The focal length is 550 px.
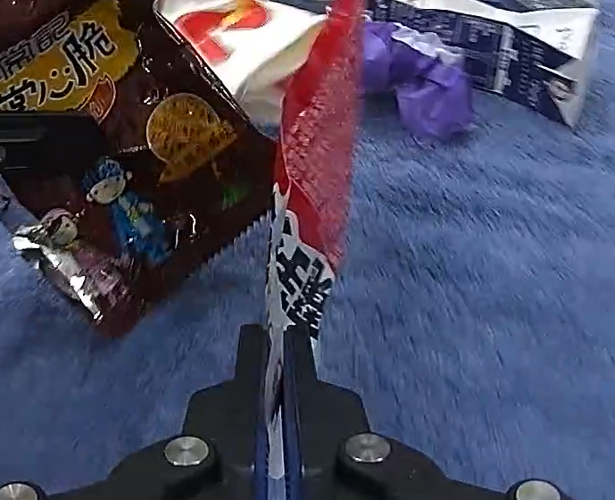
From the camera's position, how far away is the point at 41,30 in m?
0.13

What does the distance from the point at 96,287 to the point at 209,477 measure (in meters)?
0.10

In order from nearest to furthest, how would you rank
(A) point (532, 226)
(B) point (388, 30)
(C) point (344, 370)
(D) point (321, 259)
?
1. (D) point (321, 259)
2. (C) point (344, 370)
3. (A) point (532, 226)
4. (B) point (388, 30)

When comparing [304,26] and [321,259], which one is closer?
[321,259]

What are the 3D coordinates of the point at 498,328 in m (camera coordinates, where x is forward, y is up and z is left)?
(0.169, -0.026, -0.062)

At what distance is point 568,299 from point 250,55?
0.511 ft

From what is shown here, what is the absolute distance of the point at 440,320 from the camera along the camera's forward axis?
0.17 meters

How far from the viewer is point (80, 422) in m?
0.16

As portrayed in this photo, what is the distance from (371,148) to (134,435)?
14.5 centimetres

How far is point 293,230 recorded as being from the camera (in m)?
0.12

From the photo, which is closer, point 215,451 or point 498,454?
point 215,451

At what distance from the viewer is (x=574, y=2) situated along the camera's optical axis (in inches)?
10.43

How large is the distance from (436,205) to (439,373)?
0.07 meters

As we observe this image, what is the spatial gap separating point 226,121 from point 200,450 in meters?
0.11

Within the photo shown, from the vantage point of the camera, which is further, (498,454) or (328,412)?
(498,454)

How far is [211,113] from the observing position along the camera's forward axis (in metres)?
0.16

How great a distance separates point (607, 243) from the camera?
7.29 inches

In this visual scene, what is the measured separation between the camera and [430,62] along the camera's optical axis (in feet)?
0.71

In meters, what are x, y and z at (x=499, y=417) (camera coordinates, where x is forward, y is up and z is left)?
(0.150, -0.050, -0.057)

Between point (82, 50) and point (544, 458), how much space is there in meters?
0.18

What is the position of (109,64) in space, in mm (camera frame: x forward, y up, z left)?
(147, 54, 58)

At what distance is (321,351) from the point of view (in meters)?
0.17

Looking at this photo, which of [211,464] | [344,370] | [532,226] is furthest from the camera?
[532,226]
